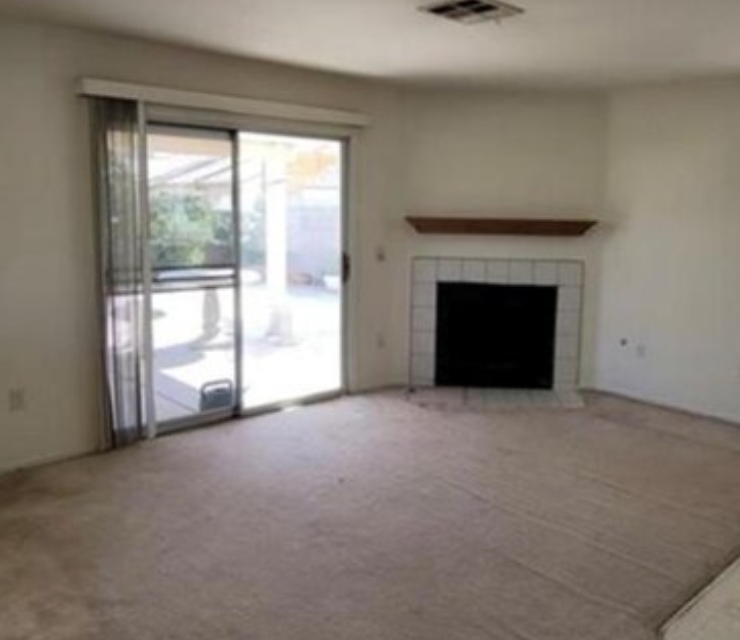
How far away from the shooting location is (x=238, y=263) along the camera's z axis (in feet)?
14.4

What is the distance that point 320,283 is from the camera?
5.04 meters

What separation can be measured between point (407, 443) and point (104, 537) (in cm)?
180

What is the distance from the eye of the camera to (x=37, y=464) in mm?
3786

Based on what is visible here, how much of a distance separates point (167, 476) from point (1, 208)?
65.6 inches

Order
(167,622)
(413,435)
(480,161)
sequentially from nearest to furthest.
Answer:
(167,622) < (413,435) < (480,161)

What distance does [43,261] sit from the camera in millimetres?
3616

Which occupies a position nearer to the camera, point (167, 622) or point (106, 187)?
point (167, 622)

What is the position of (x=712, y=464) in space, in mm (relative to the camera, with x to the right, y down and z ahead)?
(2006, 818, 3950)

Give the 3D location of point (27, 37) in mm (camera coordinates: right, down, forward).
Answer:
(-1807, -1498, 3325)

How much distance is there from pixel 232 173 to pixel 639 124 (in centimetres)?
309

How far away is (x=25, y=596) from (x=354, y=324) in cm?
294

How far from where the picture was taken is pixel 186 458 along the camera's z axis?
3912 millimetres

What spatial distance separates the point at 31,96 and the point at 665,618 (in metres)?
3.77

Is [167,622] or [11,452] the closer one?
[167,622]

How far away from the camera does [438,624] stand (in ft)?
8.19

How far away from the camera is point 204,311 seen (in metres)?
4.33

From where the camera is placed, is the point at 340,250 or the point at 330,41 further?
the point at 340,250

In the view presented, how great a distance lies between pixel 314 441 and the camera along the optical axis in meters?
4.19

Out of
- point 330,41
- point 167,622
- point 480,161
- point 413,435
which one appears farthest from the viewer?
point 480,161

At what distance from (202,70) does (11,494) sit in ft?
8.41

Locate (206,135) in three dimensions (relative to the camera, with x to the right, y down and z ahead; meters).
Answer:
(-1.05, -1.20, 4.10)

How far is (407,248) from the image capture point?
17.3ft
